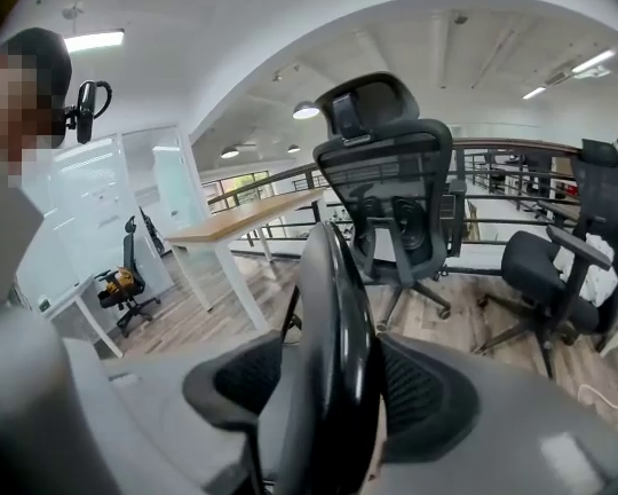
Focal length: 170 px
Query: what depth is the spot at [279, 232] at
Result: 241.7cm
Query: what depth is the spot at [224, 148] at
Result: 445.8cm
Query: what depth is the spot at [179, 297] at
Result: 193.7cm
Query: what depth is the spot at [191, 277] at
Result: 136.4cm
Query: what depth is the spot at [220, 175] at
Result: 505.5cm
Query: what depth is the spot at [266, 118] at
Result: 497.7cm
